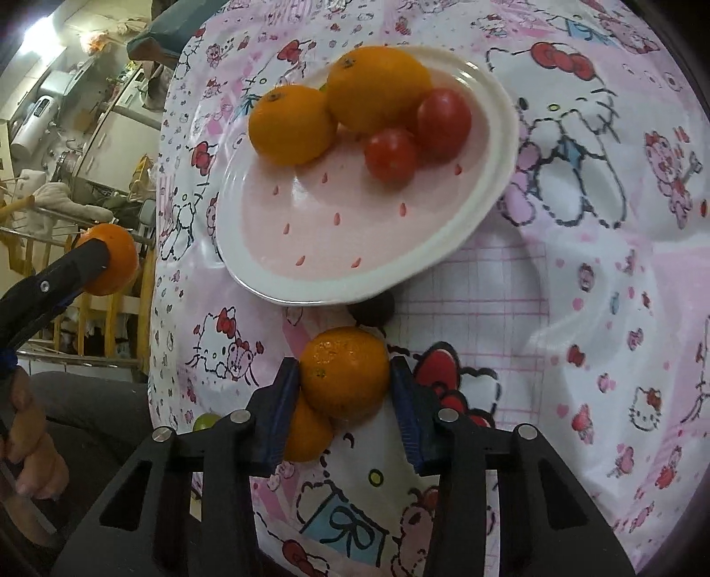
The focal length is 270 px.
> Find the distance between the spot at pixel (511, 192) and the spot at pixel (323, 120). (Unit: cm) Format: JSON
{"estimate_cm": 11.6}
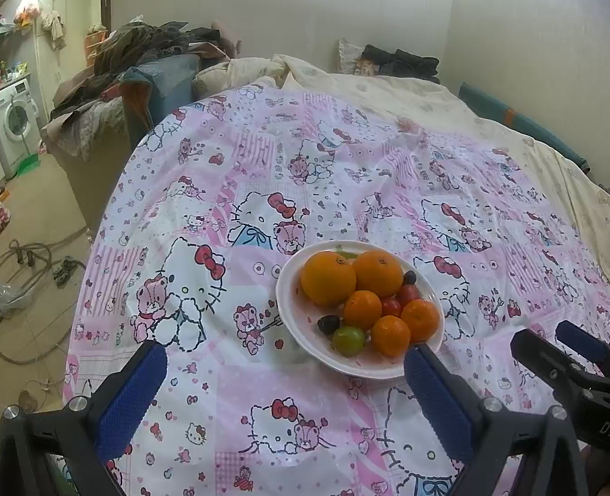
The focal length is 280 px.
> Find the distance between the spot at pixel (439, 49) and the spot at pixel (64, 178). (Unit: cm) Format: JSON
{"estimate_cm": 263.5}
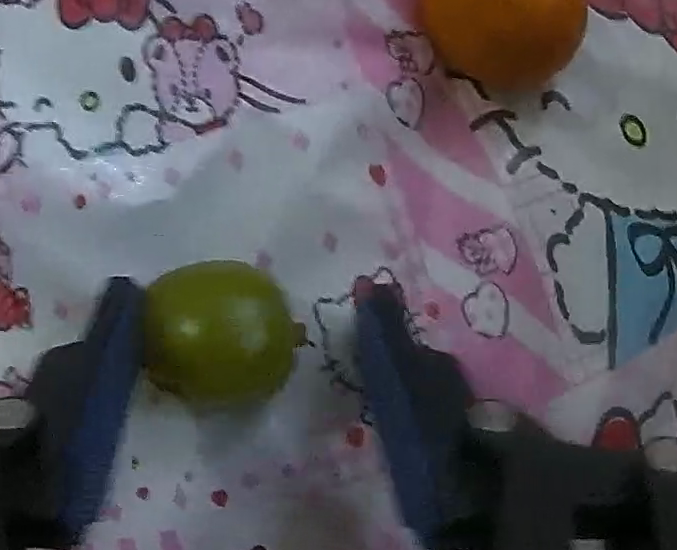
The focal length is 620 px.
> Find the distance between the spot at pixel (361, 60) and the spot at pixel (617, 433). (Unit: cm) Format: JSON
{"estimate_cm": 11.5}
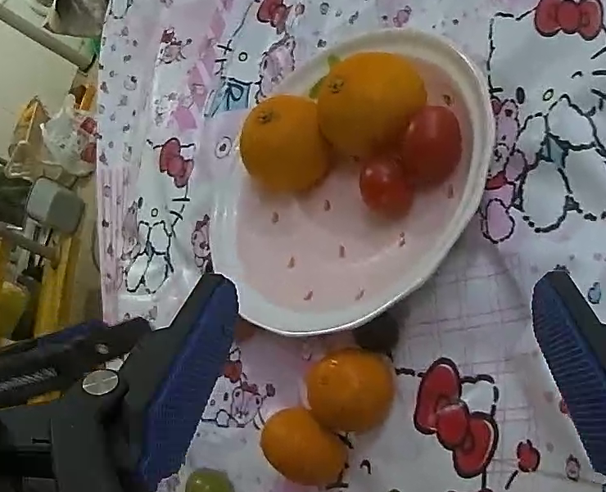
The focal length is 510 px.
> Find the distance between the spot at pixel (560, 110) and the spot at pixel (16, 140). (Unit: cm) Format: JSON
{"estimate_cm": 225.3}
